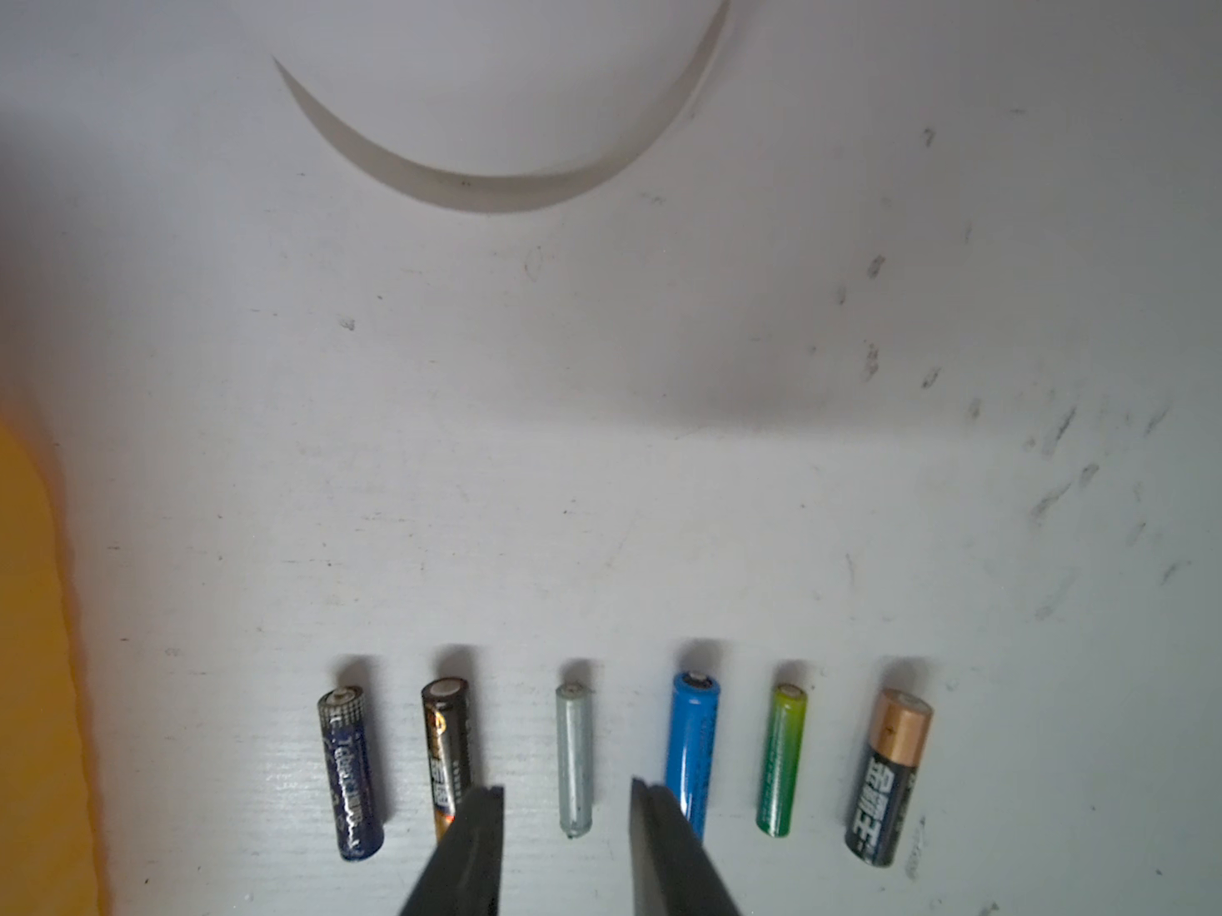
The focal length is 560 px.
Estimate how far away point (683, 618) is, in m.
0.17
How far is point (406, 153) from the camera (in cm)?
12.8
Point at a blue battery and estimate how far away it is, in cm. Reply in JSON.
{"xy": [695, 692], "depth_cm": 16.4}
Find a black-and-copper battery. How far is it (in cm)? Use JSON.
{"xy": [901, 719], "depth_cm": 16.5}
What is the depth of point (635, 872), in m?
0.09
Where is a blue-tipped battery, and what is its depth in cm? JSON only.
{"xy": [340, 709], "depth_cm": 16.4}
